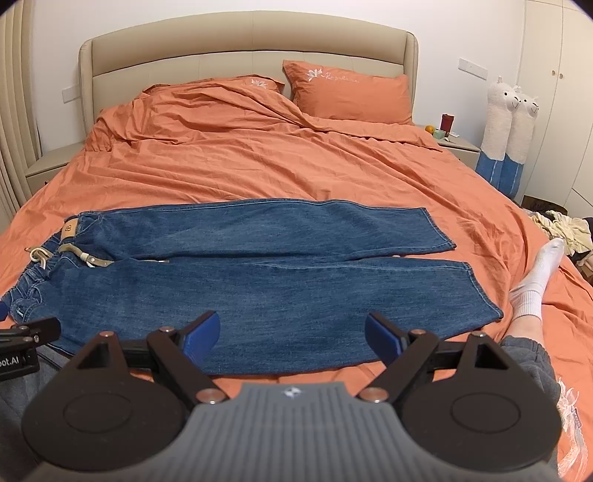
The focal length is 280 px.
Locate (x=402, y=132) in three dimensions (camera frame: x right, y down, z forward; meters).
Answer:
(0.476, -0.523, 1.094)

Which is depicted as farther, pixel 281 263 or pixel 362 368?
pixel 281 263

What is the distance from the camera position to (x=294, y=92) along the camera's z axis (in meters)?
1.21

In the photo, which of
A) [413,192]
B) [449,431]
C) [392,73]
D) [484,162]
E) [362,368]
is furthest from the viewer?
[484,162]

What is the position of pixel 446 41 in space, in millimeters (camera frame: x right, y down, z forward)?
(1004, -1392, 1237)

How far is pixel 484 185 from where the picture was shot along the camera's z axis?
2.756 feet

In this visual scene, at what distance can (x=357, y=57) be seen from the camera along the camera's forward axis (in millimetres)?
1233

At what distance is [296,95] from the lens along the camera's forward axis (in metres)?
1.20

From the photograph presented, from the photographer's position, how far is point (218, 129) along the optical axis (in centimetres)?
97.5

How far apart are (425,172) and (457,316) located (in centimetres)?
58.8

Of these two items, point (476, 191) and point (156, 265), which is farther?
point (476, 191)

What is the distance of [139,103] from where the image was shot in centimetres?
95.7

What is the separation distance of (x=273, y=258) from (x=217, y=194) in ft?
0.88

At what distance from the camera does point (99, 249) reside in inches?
17.97

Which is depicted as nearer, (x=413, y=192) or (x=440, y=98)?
(x=413, y=192)

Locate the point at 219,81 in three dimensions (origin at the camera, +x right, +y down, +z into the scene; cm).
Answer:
(-33.7, -74.6, 103.0)

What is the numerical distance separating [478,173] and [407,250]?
4.878ft

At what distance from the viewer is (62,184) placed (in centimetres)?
68.0

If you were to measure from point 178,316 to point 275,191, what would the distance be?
40.5 cm

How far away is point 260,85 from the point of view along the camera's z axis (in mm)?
1097

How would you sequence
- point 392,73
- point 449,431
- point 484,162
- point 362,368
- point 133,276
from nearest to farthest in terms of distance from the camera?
point 449,431, point 362,368, point 133,276, point 392,73, point 484,162

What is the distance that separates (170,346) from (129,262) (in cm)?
42.9

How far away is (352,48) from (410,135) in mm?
630
